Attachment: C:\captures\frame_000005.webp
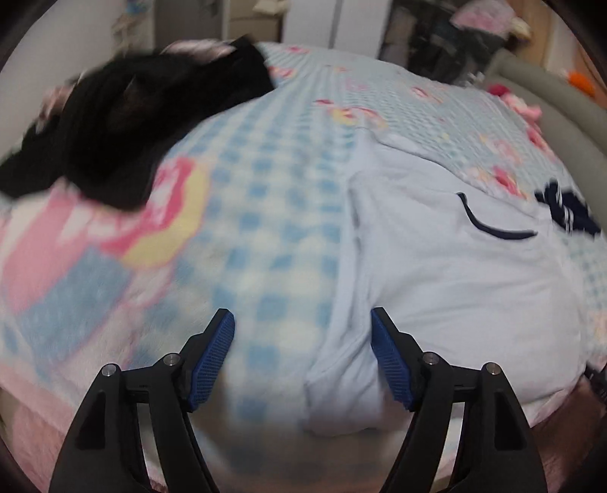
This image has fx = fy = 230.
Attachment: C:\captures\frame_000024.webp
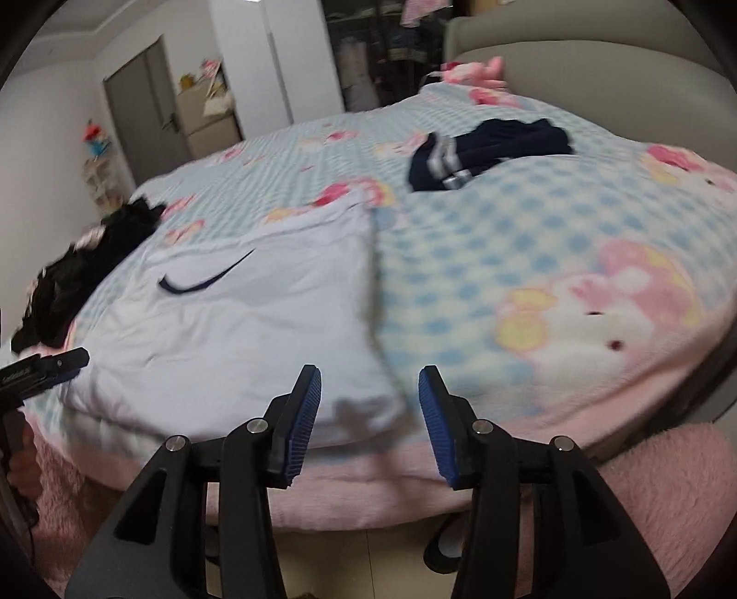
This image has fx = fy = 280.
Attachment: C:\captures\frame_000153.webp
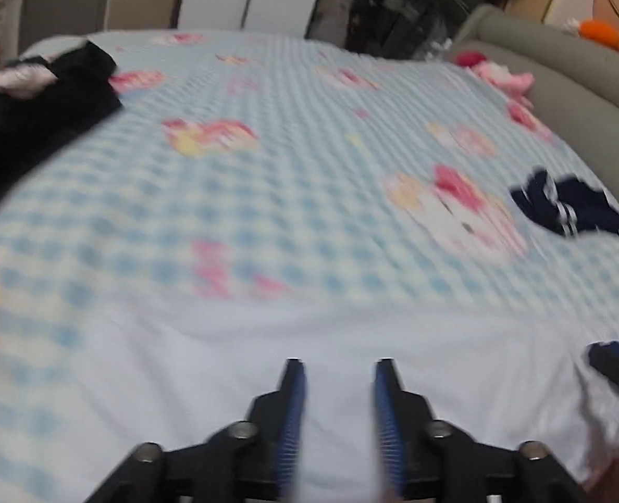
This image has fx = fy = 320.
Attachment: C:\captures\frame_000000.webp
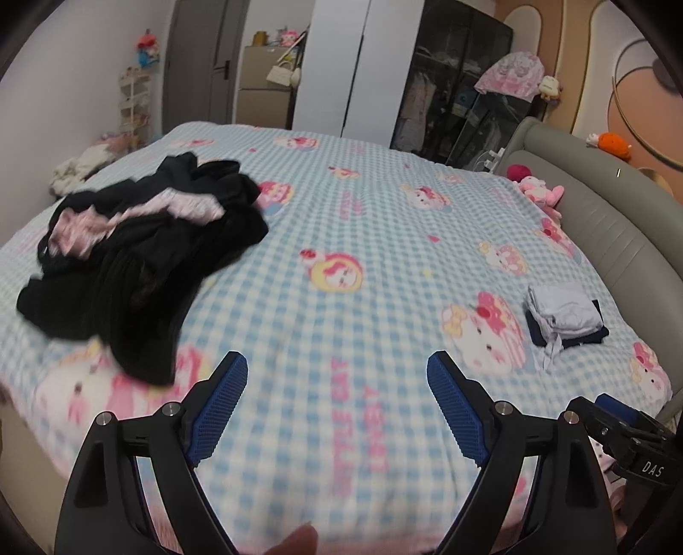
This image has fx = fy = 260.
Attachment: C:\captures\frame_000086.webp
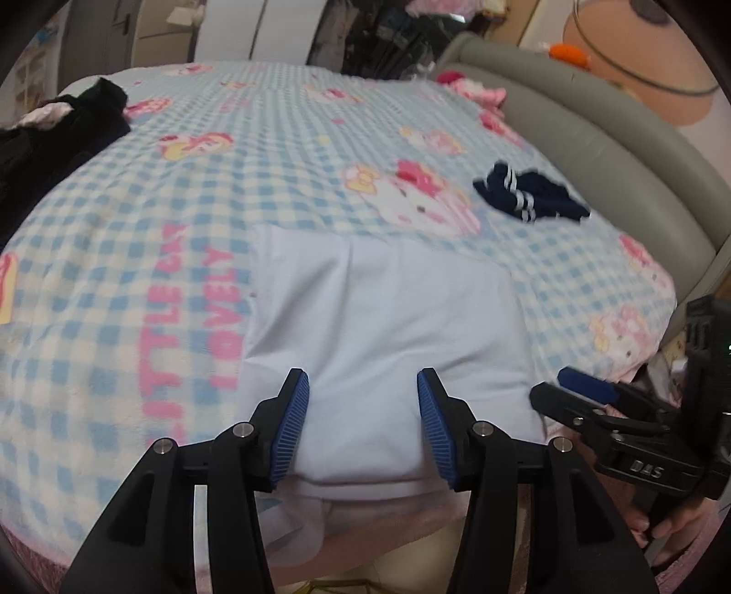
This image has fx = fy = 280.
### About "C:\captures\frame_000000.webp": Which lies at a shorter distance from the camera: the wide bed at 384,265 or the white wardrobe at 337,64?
the wide bed

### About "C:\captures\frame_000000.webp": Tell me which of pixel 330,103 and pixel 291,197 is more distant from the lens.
pixel 330,103

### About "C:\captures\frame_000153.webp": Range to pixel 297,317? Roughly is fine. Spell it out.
seventeen centimetres

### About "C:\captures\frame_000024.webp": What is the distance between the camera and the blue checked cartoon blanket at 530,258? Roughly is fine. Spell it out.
eighteen centimetres

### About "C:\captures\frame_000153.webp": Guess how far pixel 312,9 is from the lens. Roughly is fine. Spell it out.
one hundred fifty-five centimetres

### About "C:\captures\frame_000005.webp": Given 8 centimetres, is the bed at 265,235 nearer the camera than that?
no

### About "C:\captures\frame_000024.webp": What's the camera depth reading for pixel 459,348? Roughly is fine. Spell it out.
sixteen centimetres

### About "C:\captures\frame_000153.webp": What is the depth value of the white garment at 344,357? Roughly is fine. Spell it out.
fourteen centimetres

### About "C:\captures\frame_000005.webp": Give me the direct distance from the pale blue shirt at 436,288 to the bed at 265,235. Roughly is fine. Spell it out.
eleven centimetres

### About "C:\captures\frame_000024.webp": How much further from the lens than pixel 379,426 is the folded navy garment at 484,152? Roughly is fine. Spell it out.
fifteen centimetres

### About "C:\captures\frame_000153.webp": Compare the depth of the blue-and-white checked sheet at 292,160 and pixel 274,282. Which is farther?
the blue-and-white checked sheet at 292,160

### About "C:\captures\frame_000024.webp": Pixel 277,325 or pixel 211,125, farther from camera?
pixel 211,125

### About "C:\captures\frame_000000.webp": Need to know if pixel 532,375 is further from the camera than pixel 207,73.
no

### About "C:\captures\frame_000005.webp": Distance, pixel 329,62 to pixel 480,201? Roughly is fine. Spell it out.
eighty-four centimetres

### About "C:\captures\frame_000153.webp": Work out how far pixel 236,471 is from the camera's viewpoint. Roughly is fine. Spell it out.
six centimetres

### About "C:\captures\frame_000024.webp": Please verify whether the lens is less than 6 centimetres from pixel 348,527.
no

